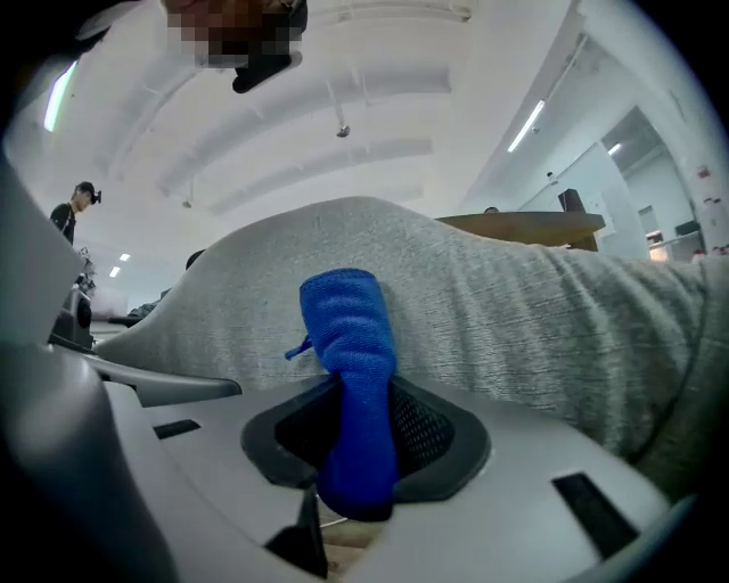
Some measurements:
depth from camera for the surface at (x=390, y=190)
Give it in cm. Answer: 398.0cm
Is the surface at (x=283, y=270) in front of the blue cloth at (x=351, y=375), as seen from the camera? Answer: no
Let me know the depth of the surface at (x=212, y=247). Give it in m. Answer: 0.189m
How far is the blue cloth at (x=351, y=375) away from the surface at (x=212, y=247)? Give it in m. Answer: 0.253m
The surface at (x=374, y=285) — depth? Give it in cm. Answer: 11.2cm
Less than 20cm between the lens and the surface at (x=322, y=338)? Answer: yes
